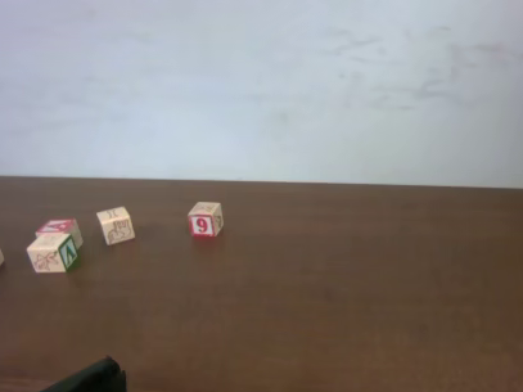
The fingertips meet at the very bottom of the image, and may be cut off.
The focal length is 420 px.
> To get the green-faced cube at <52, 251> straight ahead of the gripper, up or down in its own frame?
Down.
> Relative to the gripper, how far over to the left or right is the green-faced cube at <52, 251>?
0.271m left.
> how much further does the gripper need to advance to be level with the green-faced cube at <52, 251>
0.289m.
